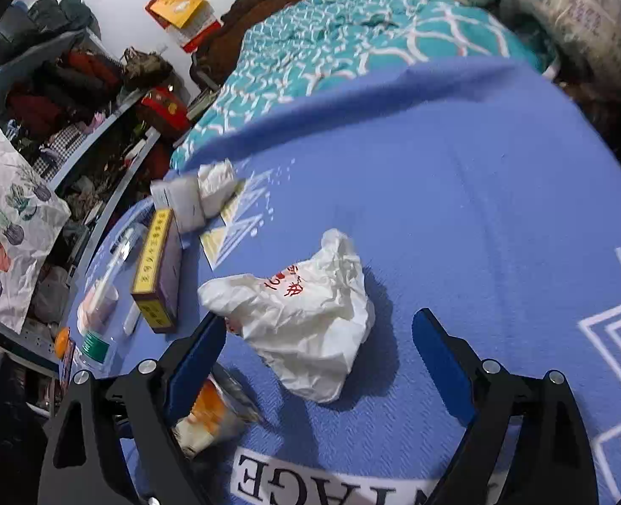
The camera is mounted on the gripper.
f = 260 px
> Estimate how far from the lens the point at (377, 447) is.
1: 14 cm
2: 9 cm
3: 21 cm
2
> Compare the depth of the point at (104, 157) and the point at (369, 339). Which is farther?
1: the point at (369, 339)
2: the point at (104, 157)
2
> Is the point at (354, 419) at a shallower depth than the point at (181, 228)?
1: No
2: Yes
2
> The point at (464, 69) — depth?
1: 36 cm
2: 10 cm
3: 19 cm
3
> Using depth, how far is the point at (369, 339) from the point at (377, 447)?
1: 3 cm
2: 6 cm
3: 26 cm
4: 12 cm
2
